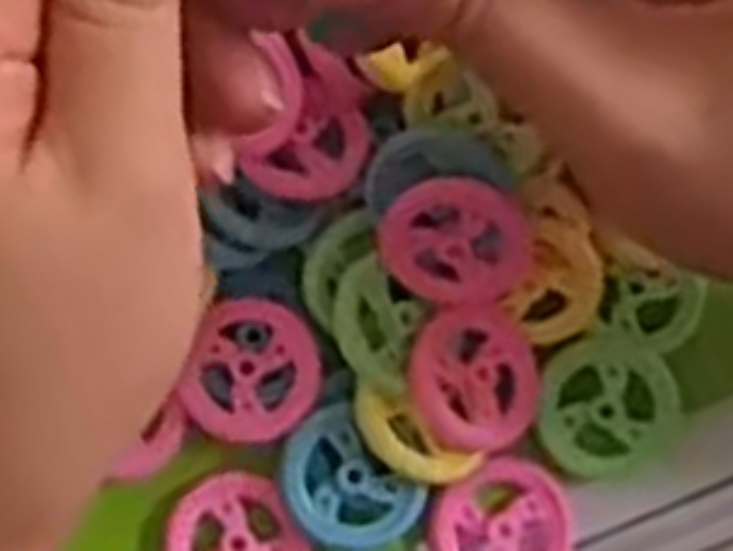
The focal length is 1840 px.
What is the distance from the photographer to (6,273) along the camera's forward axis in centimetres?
27.7

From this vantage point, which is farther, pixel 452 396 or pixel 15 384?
pixel 452 396

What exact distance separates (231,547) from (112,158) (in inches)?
5.06

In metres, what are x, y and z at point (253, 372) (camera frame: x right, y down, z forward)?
(-0.023, 0.020, 0.384)

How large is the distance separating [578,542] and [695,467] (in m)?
0.031

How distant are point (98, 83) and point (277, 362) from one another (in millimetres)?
119

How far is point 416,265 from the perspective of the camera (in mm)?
380

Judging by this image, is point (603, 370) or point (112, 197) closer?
point (112, 197)

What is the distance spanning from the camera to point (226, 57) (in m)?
0.309

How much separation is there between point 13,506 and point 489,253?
128mm

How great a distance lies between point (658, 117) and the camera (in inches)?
11.83

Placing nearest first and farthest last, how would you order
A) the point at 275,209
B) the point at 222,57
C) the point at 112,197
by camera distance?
the point at 112,197, the point at 222,57, the point at 275,209

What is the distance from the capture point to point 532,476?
39.1cm

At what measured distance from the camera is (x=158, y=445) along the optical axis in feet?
1.254

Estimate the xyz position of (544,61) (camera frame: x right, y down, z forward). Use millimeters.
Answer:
(29, -35, 300)

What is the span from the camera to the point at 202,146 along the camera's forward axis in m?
0.314

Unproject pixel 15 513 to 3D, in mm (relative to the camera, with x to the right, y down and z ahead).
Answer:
(-55, 37, 287)

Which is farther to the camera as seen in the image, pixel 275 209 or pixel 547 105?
pixel 275 209

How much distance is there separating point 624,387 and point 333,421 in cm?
6.1

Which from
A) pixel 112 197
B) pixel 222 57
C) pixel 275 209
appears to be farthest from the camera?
pixel 275 209

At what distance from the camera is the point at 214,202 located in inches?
14.72

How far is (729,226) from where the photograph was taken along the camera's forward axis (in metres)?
0.312

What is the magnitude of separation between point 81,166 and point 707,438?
18.2cm
